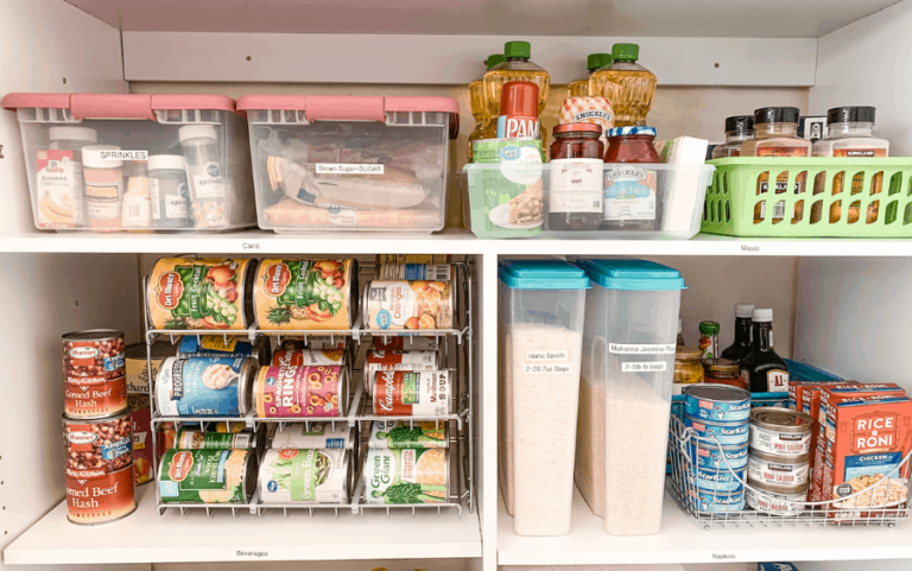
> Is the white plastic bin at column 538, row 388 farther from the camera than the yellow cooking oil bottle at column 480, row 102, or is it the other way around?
yellow cooking oil bottle
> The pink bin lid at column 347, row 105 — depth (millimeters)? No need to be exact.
806
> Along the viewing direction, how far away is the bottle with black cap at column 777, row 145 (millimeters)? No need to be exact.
850
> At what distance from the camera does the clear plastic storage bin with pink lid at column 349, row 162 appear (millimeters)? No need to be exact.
838
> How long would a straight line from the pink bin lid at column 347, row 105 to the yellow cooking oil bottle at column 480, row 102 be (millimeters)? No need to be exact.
222
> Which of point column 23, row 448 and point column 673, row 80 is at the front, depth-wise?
point column 23, row 448
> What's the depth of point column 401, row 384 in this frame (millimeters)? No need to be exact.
860
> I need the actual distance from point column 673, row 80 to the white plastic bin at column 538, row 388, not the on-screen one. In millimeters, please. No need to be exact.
466
